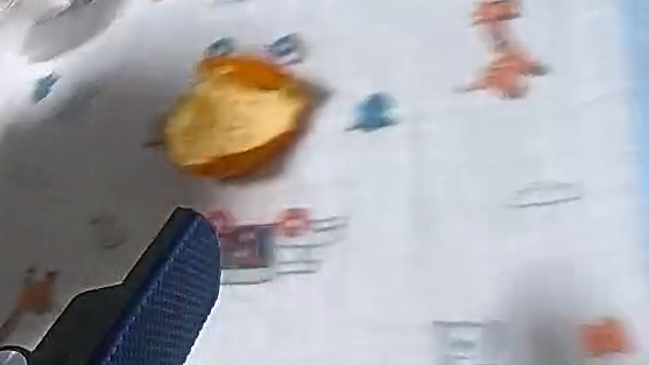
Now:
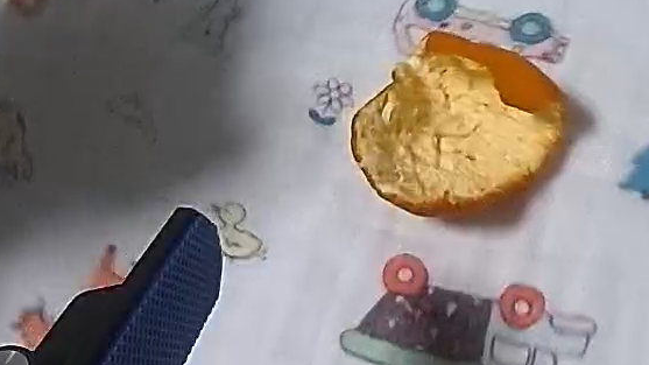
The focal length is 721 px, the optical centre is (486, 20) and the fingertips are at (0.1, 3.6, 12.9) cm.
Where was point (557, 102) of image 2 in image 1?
[297, 84]
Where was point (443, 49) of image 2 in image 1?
[214, 68]
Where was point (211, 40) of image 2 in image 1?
[79, 117]
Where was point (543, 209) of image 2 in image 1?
[300, 157]
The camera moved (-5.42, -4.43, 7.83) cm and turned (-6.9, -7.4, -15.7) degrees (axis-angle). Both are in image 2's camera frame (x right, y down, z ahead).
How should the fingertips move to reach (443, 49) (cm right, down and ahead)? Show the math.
Same point in image 1: (214, 68)
Lens distortion: large, but it mostly cancels out here
Without the rotation = (214, 68) rotated by (6.9, 7.4, 15.7) degrees = (323, -79)
Shift in y = -79 - 49 = -128 px
Pixels from centre = -79 - 20 = -99 px
Depth = (focal length × move down - pixels from centre × move ahead) / shift = (721 × (-4.43) - (-99) × 7.83) / (-128) = (-3194.03 - (-775.17)) / (-128) = -2418.86 / (-128) = 18.9 cm
Right of the camera = (x - centre x) × depth / focal length = (443 - 486) × 18.9 / 721 = -1.1 cm
Down from the camera = (y - centre y) × depth / focal length = (49 - 20) × 18.9 / 721 = 0.8 cm
From the fingertips = (right, down, depth) - fingertips = (-1.1, 0.8, 18.9) - (0.1, 3.6, 12.9) = (-1.2, -2.8, 6.0) cm
Would the fingertips close on that exact spot? no
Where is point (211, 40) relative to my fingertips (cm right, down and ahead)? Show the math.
Same point in image 1: (79, 117)
Lens distortion: large, but it mostly cancels out here
Without the rotation = (79, 117) rotated by (6.9, 7.4, 15.7) degrees = (194, -67)
Shift in y = -67 - 40 = -107 px
Pixels from centre = -67 - 20 = -87 px
Depth = (focal length × move down - pixels from centre × move ahead) / shift = (721 × (-4.43) - (-87) × 7.83) / (-107) = (-3194.03 - (-681.21)) / (-107) = -2512.82 / (-107) = 23.5 cm
Right of the camera ≈ -9.5 cm
Down from the camera ≈ 0.7 cm
From the fingertips = (right, down, depth) - fingertips = (-9.5, 0.7, 23.5) - (0.1, 3.6, 12.9) = (-9.6, -2.9, 10.6) cm
Would the fingertips close on that exact spot? no
